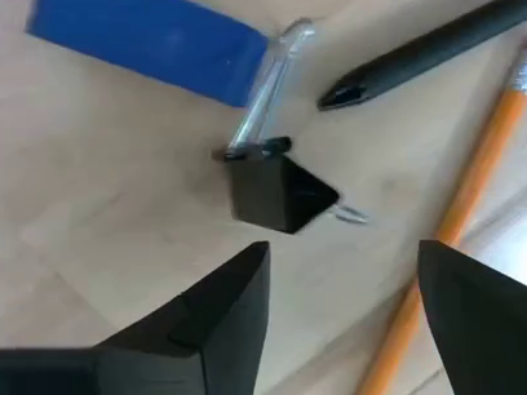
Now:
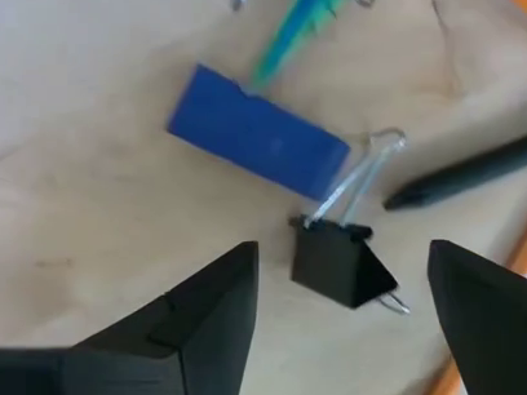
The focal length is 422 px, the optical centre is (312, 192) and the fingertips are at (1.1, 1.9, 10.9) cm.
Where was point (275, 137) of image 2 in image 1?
[169, 31]
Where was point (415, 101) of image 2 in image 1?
out of view
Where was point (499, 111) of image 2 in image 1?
out of view
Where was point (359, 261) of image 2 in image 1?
[285, 177]
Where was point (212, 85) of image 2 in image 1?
out of view
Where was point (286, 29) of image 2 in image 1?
out of view
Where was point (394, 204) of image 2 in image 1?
[329, 102]
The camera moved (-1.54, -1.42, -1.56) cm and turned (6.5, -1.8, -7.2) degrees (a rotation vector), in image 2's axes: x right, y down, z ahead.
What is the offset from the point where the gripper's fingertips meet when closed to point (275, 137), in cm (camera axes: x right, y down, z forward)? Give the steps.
Same point in image 1: (169, 31)
Lens distortion: small
Corrected for the turn = (169, 31) rotated by (-6.5, 1.8, 7.2) degrees = (206, 70)
Shift in x = 206 - 275 = -69 px
Pixels from centre = 206 - 312 = -106 px
Depth = (focal length * move right - pixels from centre * move ahead) / shift = (422 * (-1.54) - (-106) * (-1.56)) / (-69) = (-649.88 - 165.36) / (-69) = -815.24 / (-69) = 11.8 cm
Right of the camera = (x - centre x) * depth / focal length = (275 - 312) * 11.8 / 422 = -1.0 cm
Down from the camera = (y - centre y) * depth / focal length = (137 - 192) * 11.8 / 422 = -1.5 cm
Offset = (right, down, depth) - fingertips = (-1.0, -1.5, 11.8) - (1.1, 1.9, 10.9) = (-2.1, -3.4, 0.9) cm
Is that point where the fingertips would close? no
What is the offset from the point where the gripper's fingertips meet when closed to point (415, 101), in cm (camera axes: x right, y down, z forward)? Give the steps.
Same point in image 1: out of view, so can't triangulate
Depth ≈ 13.2 cm
Right of the camera = (x - centre x) * depth / focal length = (415 - 312) * 13.2 / 422 = 3.2 cm
Down from the camera = (y - centre y) * depth / focal length = (101 - 192) * 13.2 / 422 = -2.8 cm
Offset = (right, down, depth) - fingertips = (3.2, -2.8, 13.2) - (1.1, 1.9, 10.9) = (2.1, -4.7, 2.3) cm
Is that point where the fingertips would close? no
